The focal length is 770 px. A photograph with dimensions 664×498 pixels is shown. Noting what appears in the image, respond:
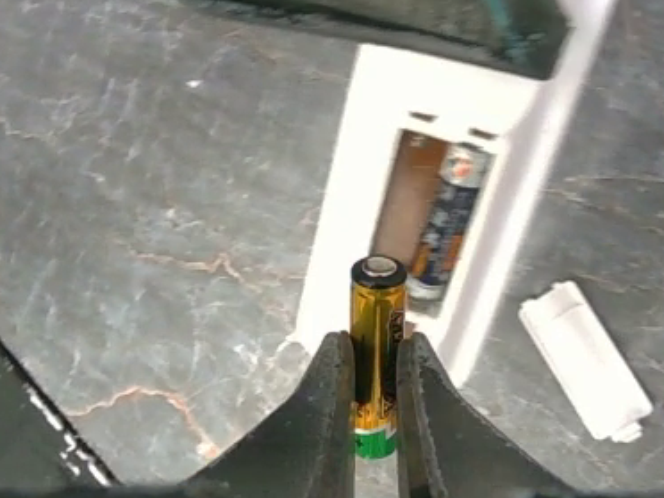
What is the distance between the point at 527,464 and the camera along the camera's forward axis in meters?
0.084

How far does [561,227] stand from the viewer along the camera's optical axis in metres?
0.284

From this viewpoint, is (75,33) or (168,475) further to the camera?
(75,33)

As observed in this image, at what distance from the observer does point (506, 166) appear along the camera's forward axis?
0.168 meters

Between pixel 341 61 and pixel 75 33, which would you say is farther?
pixel 75 33

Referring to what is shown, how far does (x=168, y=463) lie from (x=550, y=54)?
26.7 cm

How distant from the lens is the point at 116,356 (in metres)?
0.361

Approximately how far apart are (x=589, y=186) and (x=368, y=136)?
0.453 feet

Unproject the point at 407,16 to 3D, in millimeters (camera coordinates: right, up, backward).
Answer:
(15, 45, -150)

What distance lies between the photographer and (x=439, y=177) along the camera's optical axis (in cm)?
17.3

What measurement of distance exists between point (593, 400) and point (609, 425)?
1.0 centimetres

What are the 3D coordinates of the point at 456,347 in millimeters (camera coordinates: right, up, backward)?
(32, -25, -195)

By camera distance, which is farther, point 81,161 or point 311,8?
point 81,161

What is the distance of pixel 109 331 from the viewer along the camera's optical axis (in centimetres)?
36.3

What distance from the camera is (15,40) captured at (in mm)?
394

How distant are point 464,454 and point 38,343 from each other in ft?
1.091

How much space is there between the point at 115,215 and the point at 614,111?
0.224m

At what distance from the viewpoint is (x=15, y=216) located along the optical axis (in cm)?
38.9

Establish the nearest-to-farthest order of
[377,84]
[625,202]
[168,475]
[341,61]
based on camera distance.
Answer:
1. [377,84]
2. [625,202]
3. [341,61]
4. [168,475]

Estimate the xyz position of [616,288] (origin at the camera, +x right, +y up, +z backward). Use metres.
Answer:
(0.104, -0.014, -0.275)

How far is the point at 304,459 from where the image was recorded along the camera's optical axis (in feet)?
0.282

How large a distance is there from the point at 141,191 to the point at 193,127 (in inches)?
1.53

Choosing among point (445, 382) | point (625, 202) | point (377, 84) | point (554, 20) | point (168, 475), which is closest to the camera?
point (445, 382)
